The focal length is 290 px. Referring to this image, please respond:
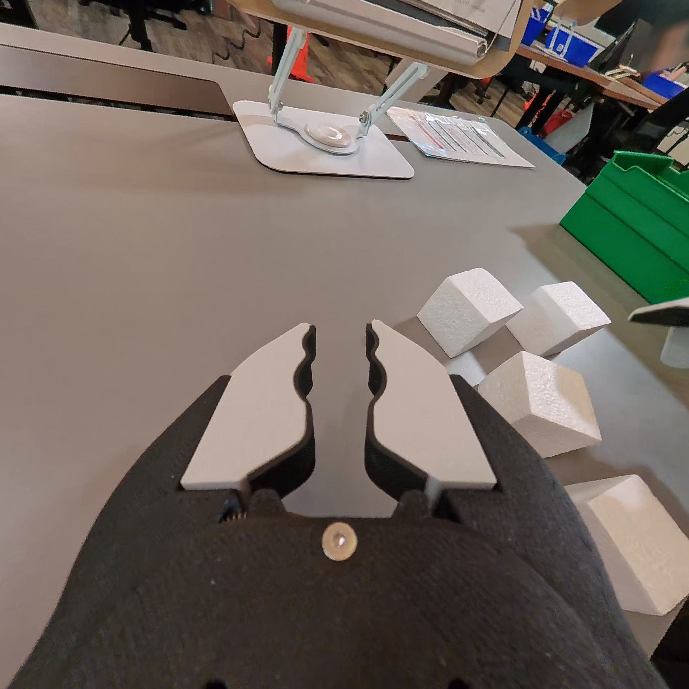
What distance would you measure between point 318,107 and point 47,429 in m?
0.532

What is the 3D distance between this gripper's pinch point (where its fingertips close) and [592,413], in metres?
0.173

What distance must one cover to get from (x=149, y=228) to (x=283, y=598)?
10.81 inches

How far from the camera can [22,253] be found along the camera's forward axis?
19.2cm

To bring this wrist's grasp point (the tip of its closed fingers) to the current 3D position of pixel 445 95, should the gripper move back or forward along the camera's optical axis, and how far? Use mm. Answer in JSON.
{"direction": "forward", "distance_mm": 1931}

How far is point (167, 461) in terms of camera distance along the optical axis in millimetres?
67

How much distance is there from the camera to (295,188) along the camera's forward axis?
12.64 inches

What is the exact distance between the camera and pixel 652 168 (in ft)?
1.523

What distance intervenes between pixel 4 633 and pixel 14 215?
247 mm

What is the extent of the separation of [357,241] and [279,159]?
0.147 meters

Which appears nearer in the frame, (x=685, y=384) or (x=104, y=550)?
(x=104, y=550)

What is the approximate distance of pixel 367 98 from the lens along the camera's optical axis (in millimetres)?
546

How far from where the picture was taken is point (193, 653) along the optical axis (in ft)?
0.127

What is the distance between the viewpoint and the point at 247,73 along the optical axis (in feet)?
1.500

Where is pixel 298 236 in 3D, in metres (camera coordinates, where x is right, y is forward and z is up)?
(-0.044, 0.277, 0.104)

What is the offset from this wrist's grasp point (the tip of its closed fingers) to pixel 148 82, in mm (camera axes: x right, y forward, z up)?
(-241, 213, 314)

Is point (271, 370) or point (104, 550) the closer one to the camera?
point (104, 550)

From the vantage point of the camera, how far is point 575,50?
6.496ft

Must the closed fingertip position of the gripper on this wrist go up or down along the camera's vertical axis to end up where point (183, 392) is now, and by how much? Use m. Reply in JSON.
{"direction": "down", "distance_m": 0.038}

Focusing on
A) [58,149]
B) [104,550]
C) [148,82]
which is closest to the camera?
[104,550]

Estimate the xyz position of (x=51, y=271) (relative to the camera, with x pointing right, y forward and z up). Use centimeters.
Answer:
(-19.3, 19.1, 4.8)

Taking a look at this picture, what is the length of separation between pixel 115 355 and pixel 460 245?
35.2 centimetres

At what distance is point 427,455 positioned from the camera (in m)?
0.069

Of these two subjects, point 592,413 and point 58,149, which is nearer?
point 592,413

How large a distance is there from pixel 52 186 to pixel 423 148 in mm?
482

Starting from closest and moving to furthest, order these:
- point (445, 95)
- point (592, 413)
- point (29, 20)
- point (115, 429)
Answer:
point (115, 429) < point (592, 413) < point (29, 20) < point (445, 95)

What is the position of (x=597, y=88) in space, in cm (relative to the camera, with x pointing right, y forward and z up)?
(191.9, 219.4, 194.1)
